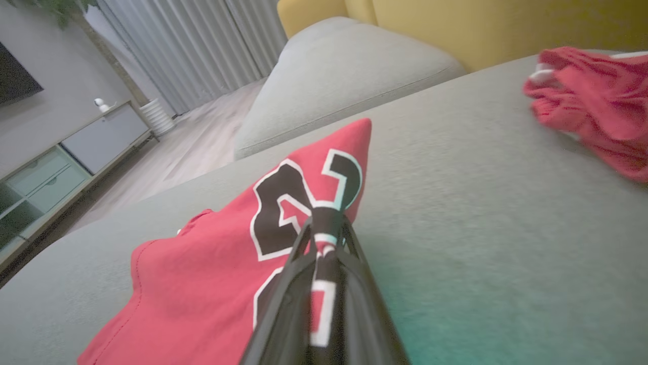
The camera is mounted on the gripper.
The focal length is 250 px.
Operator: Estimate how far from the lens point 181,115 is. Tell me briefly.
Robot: The depth is 3469 millimeters.
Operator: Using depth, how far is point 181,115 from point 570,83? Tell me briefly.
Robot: Approximately 4119 millimeters.
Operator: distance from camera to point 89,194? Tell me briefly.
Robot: Depth: 2196 millimeters.
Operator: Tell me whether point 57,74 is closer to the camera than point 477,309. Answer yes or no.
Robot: No
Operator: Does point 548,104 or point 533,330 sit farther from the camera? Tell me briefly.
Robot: I'd go with point 548,104.
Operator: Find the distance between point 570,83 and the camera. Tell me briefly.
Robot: 163 millimeters from the camera.
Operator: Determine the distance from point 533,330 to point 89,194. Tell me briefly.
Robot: ~3059 millimeters
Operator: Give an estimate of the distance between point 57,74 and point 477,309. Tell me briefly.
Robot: About 3437 millimeters.
